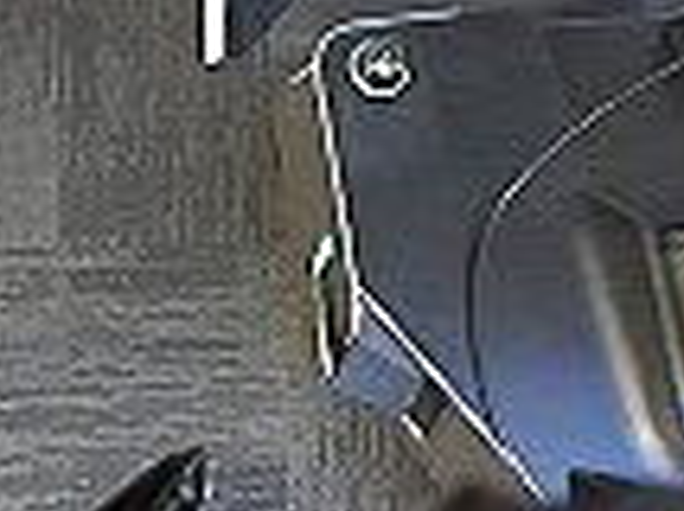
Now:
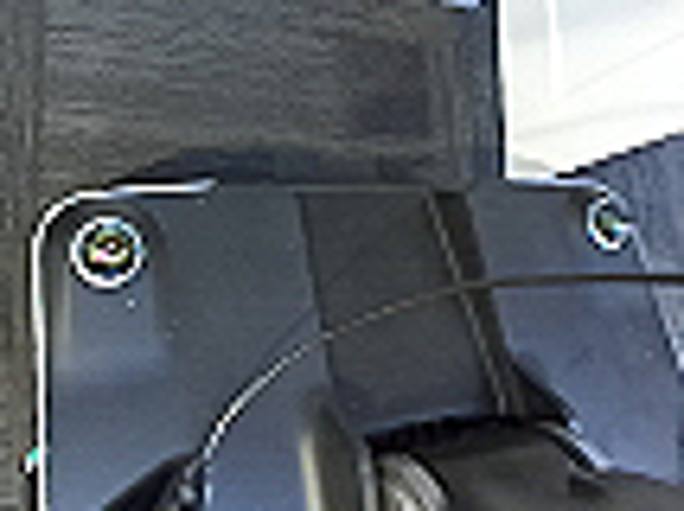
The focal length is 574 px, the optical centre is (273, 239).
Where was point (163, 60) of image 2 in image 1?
out of view
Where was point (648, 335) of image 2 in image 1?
out of view
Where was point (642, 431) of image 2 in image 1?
out of view
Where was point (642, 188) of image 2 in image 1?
out of view
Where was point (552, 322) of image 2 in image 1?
out of view
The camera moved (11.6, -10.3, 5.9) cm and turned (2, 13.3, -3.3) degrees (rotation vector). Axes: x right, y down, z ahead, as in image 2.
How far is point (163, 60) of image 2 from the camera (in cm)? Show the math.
Match in image 1: out of view, so can't triangulate
Depth by eye: about 79.0 cm
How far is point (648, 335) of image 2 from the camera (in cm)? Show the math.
Match in image 1: out of view, so can't triangulate
Depth by eye: about 59.2 cm
